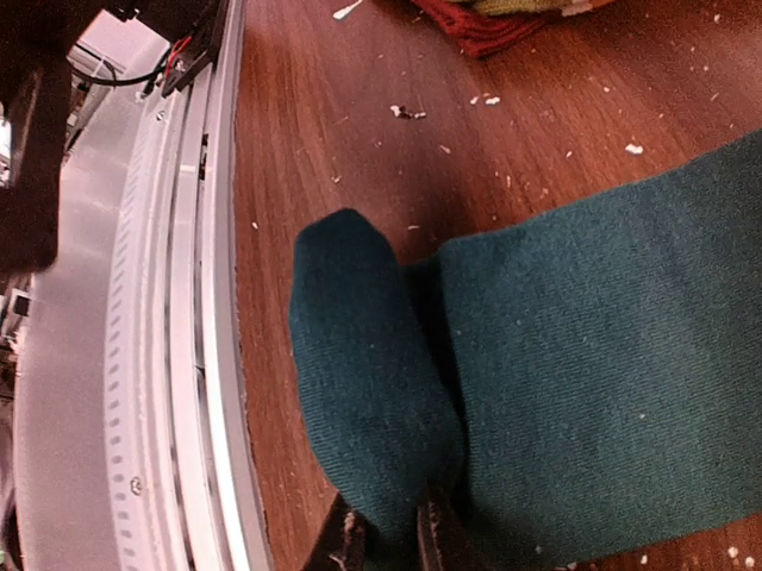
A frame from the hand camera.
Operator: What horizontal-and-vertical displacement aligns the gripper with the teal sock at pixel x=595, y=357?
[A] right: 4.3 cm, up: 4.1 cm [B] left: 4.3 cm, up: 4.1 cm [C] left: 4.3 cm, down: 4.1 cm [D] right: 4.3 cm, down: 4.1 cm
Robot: [A] right: 4.3 cm, up: 4.1 cm
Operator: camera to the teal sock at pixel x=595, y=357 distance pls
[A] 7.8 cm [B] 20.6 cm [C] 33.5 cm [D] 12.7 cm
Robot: [A] 7.8 cm
